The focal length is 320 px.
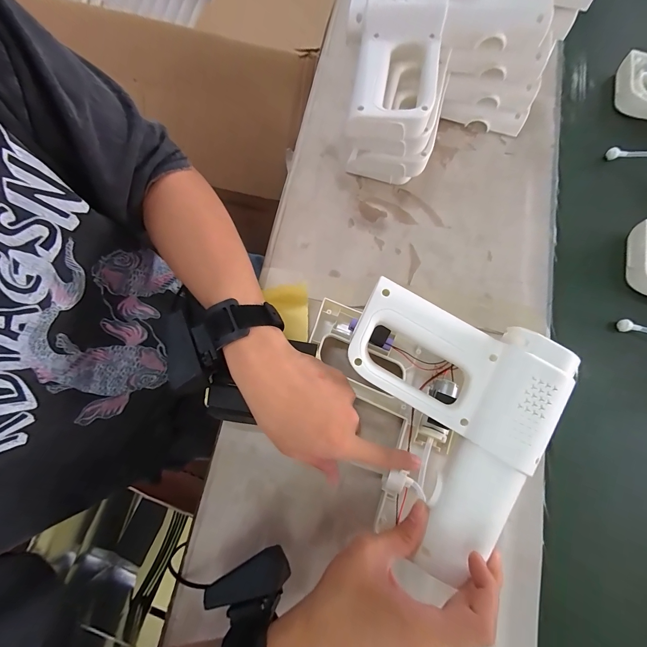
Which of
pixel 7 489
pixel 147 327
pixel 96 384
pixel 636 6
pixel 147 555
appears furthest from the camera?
pixel 147 555

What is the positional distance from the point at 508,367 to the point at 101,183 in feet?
1.179

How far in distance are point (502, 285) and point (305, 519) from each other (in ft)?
1.119

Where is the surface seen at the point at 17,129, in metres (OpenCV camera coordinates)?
(-0.205, -0.130, 0.214)

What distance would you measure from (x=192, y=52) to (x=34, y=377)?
507 millimetres

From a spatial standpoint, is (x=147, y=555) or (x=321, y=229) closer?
(x=321, y=229)

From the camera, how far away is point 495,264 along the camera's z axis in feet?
1.275

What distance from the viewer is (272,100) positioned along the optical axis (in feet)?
1.618

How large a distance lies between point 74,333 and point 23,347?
1.87 inches

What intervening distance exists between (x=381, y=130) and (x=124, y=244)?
0.284m

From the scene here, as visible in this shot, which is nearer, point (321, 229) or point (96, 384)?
point (96, 384)

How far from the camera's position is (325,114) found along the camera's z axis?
44.3cm

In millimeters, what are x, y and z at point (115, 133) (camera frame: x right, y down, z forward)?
(-169, -155, 260)

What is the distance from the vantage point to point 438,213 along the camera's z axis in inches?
15.93

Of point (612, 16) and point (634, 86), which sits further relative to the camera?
point (612, 16)

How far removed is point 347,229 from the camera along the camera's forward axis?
1.305 ft

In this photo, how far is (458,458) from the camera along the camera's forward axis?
0.860 ft

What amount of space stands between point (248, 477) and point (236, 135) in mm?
516

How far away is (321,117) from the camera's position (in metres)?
0.443

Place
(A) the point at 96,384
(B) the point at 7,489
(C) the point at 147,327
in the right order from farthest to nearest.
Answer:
(C) the point at 147,327, (A) the point at 96,384, (B) the point at 7,489

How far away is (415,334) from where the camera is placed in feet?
0.885

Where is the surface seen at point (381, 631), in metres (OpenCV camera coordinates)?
(0.038, 0.204, 0.211)

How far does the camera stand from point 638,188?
0.429 meters
